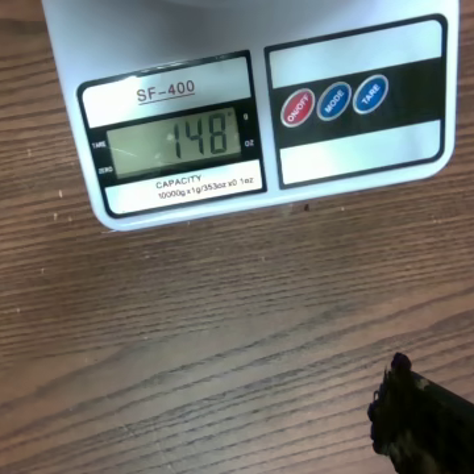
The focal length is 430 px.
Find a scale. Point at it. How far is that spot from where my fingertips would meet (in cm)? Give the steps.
Where the fingertips would meet: at (179, 389), depth ≈ 9.5 cm
Scale: at (258, 131), depth ≈ 17.2 cm
Ahead = object depth - fingertip depth = 17.2 - 9.5 = 7.7 cm
Right of the fingertips ≈ 3.1 cm
Down from the fingertips ≈ -7.7 cm
Distance = √(ahead² + right² + down²) = √(7.7² + 3.1² + (-7.7)²) = 11.3 cm
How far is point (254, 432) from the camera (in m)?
0.222
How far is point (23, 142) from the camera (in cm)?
19.2
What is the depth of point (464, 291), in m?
0.204
